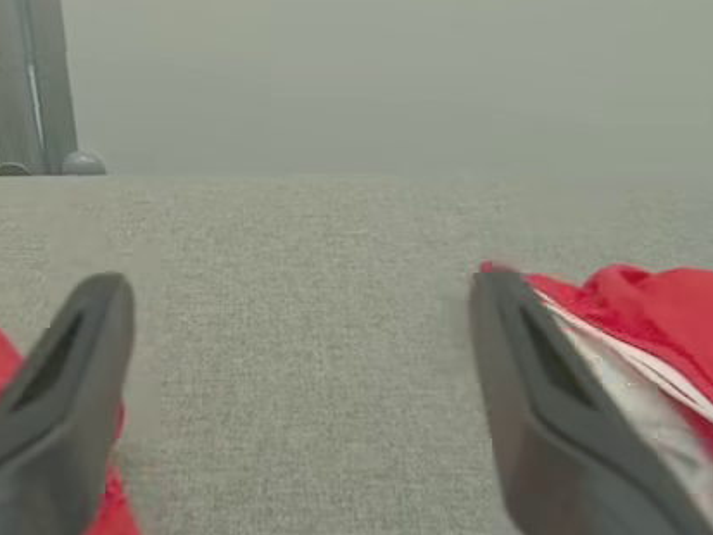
Please give distance of pixel (359,439) from pixel (178,213). (in centimetres) Number only.
17.3
farther from camera: pixel (178,213) or pixel (404,478)?
pixel (178,213)
Could you check which is nearer to the camera, pixel (359,439) or pixel (308,37)?
pixel (359,439)
